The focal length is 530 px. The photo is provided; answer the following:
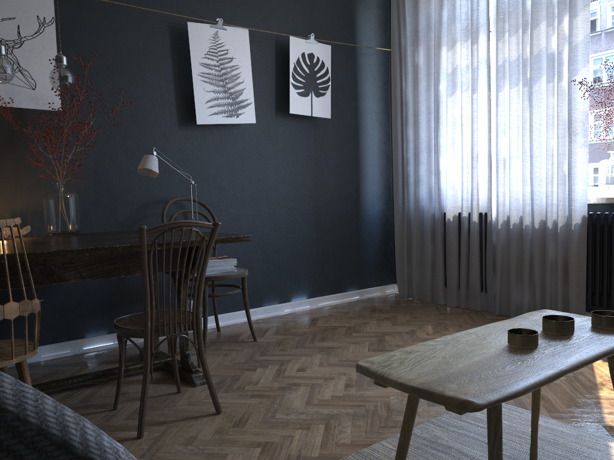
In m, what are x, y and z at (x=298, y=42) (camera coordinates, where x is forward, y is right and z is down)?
(3.99, -0.06, -1.48)

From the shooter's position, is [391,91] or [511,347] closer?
[511,347]

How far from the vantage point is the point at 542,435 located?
192cm

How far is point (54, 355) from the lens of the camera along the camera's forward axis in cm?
310

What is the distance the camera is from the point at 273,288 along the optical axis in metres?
4.08

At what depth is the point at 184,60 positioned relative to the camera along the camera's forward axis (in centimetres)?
356

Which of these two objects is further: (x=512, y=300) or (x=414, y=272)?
(x=414, y=272)

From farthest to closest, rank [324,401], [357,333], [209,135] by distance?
[209,135] → [357,333] → [324,401]

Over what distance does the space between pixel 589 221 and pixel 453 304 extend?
1.21 metres

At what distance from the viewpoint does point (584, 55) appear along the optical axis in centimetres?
327

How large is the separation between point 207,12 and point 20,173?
1.64 meters

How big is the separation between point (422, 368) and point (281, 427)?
118 centimetres

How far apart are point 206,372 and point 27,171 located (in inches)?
67.0

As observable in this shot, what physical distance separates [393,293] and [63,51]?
322cm

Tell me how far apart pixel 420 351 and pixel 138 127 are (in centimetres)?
276

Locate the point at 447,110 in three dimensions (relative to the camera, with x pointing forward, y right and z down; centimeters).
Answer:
(408, 107, -98)

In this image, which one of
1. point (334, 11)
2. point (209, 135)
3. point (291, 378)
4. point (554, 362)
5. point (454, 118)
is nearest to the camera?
point (554, 362)

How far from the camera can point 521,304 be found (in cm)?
371

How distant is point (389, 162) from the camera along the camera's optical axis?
15.7 ft

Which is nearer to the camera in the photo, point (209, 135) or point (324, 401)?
point (324, 401)

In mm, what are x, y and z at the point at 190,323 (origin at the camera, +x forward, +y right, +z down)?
(2140, -469, 341)

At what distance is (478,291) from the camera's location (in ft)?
13.0

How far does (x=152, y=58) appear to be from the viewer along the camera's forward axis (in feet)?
11.2
